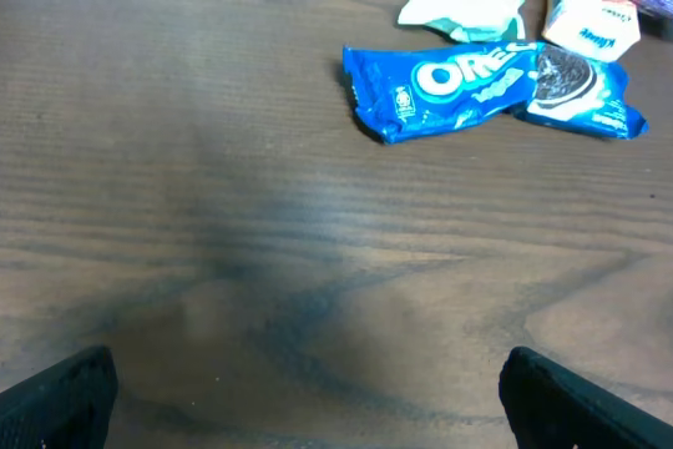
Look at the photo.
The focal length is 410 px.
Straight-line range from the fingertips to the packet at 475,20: 252 mm.
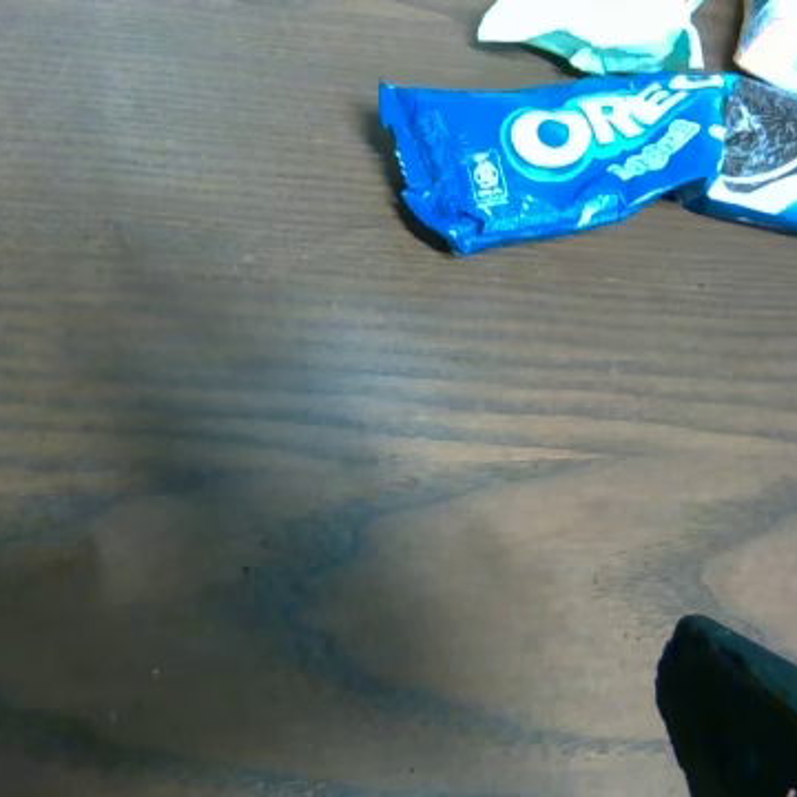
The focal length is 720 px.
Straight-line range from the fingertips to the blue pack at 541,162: 175 mm.
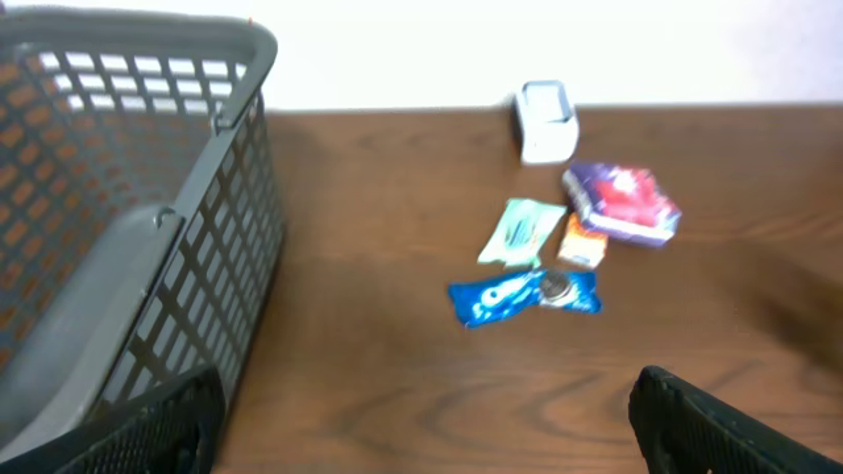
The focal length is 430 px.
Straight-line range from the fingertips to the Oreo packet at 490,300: 438 mm.
